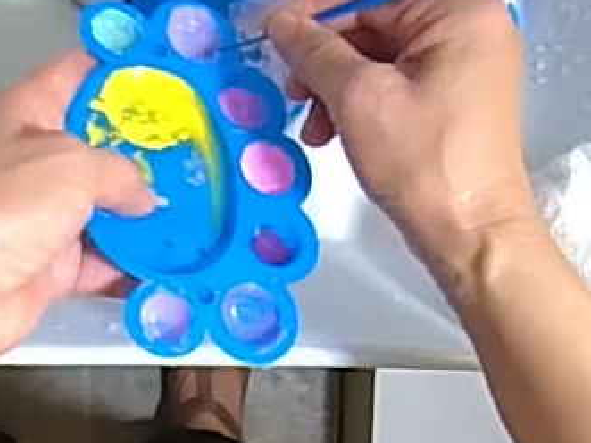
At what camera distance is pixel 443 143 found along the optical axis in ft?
1.246

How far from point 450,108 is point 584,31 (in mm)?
175

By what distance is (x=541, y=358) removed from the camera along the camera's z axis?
1.189 ft

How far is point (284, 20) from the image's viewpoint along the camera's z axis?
0.428m

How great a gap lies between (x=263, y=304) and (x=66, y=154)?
0.326ft

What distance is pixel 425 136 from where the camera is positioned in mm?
379

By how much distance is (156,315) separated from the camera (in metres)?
0.395

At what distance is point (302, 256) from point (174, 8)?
0.117 m

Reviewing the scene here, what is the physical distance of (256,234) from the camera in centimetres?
42.8

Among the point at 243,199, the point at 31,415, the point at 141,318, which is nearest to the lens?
the point at 141,318

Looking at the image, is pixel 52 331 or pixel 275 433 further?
pixel 275 433

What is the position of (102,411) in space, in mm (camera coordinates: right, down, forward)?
(-225, 222, 1273)

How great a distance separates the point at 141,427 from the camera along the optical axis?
4.166 feet

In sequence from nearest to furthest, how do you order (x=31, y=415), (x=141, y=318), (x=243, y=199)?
(x=141, y=318), (x=243, y=199), (x=31, y=415)

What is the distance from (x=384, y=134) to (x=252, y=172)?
0.250 ft

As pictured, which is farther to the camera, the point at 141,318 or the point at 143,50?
the point at 143,50

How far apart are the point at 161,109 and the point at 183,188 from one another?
3.4 cm

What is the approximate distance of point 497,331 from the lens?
37.2cm

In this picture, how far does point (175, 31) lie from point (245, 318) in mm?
124

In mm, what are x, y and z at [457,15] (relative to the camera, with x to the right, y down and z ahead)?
(57, -73, 393)

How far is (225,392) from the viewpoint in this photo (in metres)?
1.243

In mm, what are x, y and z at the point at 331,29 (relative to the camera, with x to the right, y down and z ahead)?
(14, -74, 427)

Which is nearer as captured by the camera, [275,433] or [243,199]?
[243,199]
